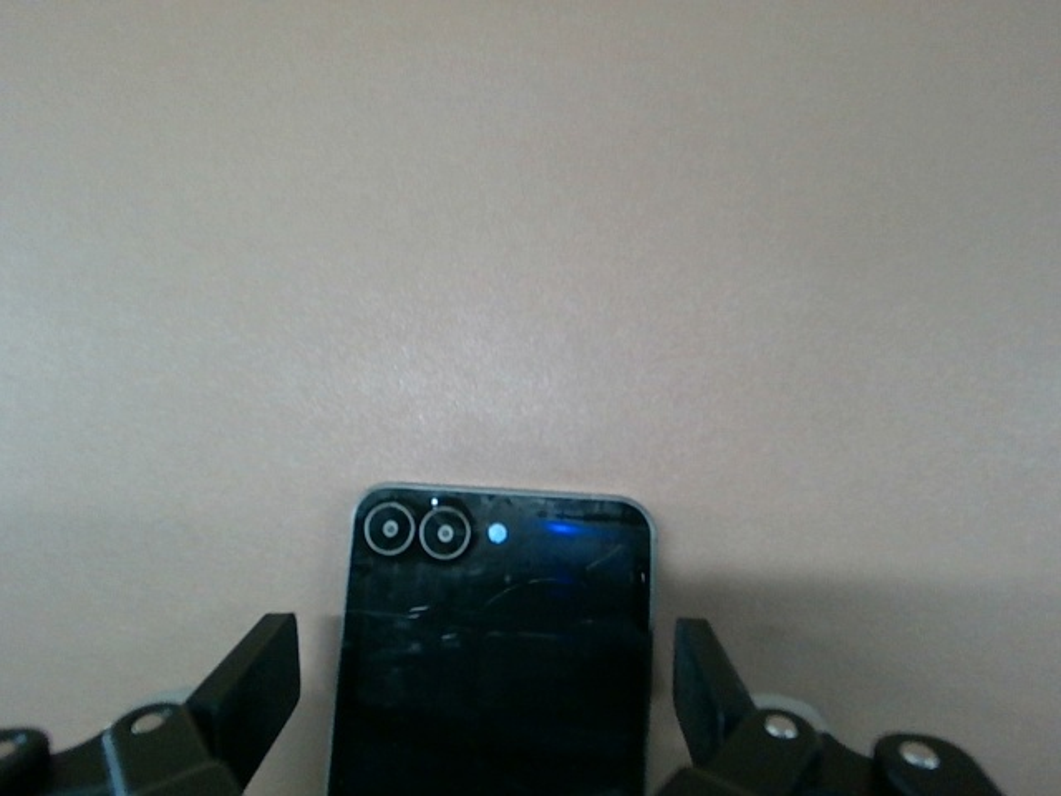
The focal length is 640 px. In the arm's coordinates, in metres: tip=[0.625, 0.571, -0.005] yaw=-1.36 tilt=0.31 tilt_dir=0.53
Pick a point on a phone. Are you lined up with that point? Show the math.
Phone: at (491, 640)
Spot straight below the gripper: (492, 634)
Gap right in the image ≈ 0.002 m
Gap up in the image ≈ 0.000 m
Image right, in the arm's axes = (cos(yaw), sin(yaw)) = (cos(-1.36), sin(-1.36)) = (0.209, -0.978)
Image up, in the arm's axes = (-sin(yaw), cos(yaw)) = (0.978, 0.209)
Move = gap right * image right + gap up * image up = 0.002 * (0.209, -0.978) + 0.000 * (0.978, 0.209) = (0.000, -0.002) m
Goal = tip + move = (0.625, 0.571) + (0.000, -0.002) = (0.625, 0.569) m
Distance to move = sqrt(0.000^2 + (-0.002)^2) = 0.002 m
Lined up (within 0.02 m)? 0.002 < 0.02, so yes
